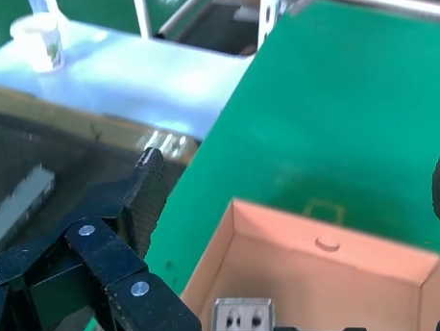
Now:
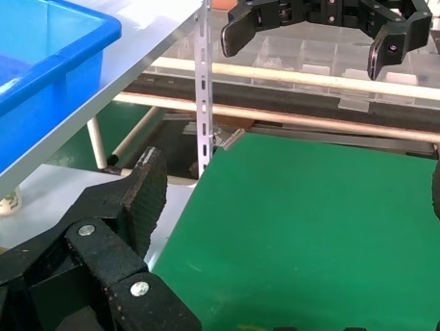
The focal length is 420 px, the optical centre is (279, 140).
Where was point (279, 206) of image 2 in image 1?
[356, 79]
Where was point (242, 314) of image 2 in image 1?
[313, 189]
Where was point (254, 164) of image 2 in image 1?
[326, 32]
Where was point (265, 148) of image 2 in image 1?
[339, 17]
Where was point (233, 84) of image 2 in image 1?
out of view
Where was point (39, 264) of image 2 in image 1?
on the gripper
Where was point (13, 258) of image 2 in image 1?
on the gripper
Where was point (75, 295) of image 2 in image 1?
on the gripper
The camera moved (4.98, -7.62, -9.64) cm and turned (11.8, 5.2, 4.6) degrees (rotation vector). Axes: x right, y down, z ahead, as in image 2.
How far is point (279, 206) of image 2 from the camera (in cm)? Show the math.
Match in image 1: (356, 79)
Lens distortion: small
Without the rotation = (356, 79) rotated by (-11.8, -5.2, -4.6) degrees = (315, 162)
Parallax in y = 162 - 206 = -44 px
Pixels from centre = 162 - 140 = 22 px
Depth = (focal length * move down - pixels from centre * move ahead) / parallax = (420 * (-7.62) - 22 * (-9.64)) / (-44) = (-3200.4 - (-212.08)) / (-44) = -2988.32 / (-44) = 67.9 cm
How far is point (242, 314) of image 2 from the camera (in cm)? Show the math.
Match in image 1: (313, 189)
Lens distortion: small
Without the rotation = (313, 189) rotated by (-11.8, -5.2, -4.6) degrees = (283, 278)
Parallax in x = 283 - 242 = 41 px
Pixels from centre = 283 - 279 = 4 px
Depth = (focal length * move right - pixels from centre * move ahead) / parallax = (420 * 4.98 - 4 * (-9.64)) / 41 = (2091.6 - (-38.56)) / 41 = 2130.16 / 41 = 52.0 cm
